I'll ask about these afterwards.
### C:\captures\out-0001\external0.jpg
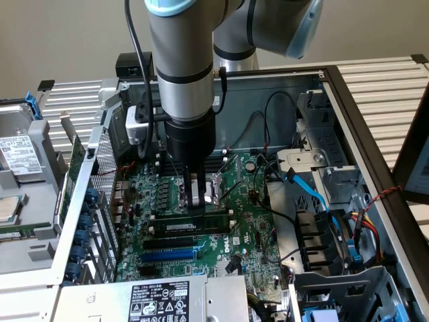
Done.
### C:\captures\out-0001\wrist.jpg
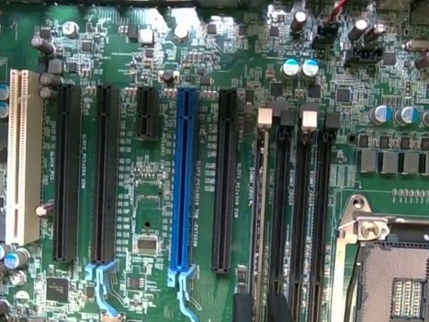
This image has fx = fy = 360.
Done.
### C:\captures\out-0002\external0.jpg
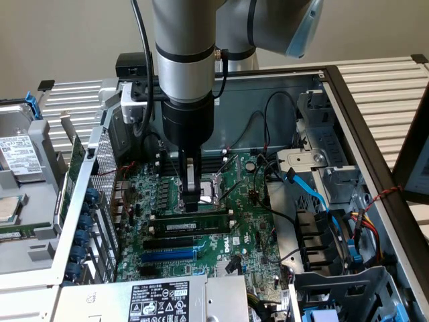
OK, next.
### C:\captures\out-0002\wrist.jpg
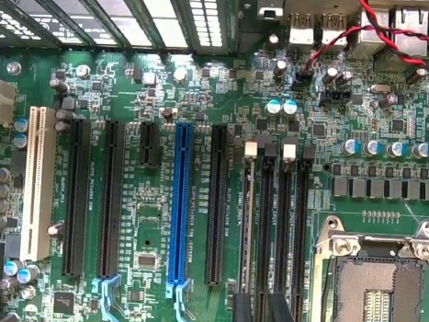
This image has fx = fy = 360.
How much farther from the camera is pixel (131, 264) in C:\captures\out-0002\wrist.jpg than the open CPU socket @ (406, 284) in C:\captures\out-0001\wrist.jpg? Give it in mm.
37
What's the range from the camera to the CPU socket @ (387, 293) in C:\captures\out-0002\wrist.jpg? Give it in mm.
202
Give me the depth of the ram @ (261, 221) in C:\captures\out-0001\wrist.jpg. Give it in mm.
182
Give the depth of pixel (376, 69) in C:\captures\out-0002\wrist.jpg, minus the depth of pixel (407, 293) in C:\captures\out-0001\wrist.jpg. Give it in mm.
32
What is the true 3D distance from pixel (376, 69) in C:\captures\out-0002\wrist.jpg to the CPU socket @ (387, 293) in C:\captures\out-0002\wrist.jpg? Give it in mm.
130
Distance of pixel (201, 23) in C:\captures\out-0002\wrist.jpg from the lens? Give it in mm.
176
